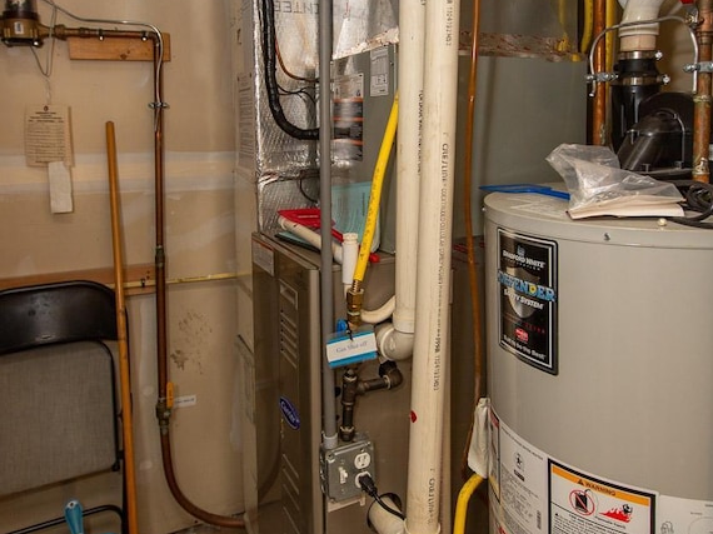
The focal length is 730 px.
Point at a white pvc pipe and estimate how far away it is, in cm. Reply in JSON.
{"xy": [649, 0], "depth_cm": 109.7}
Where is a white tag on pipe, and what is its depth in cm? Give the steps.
Position in the image: (480, 440)
Opposite edges: (478, 474), (482, 398)
Span in the image = √((482 - 478)² + (474 - 398)²) = 76 px
Actual span ≈ 11.5 cm
Distance from the camera = focal length × actual span / span in the image = 730 × 11.5 / 76 = 110.5 cm
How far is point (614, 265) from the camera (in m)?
0.797
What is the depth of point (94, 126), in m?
1.751
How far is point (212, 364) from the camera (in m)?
1.963
